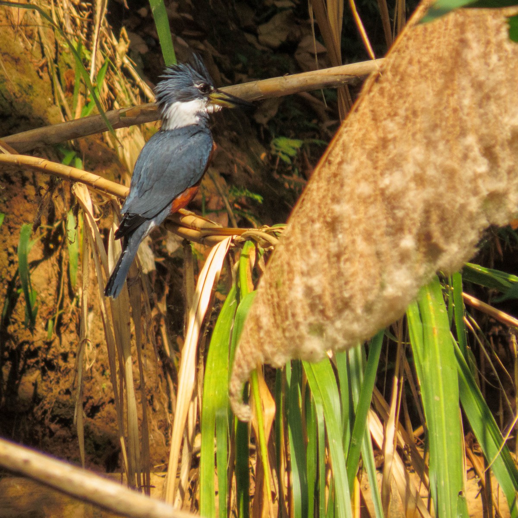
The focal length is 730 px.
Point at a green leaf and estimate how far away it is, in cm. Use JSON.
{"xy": [72, 247], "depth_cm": 105.4}
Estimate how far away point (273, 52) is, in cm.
158.6
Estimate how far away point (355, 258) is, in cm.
55.0
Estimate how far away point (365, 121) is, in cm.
55.4
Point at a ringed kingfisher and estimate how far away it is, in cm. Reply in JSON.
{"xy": [170, 158], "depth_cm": 117.3}
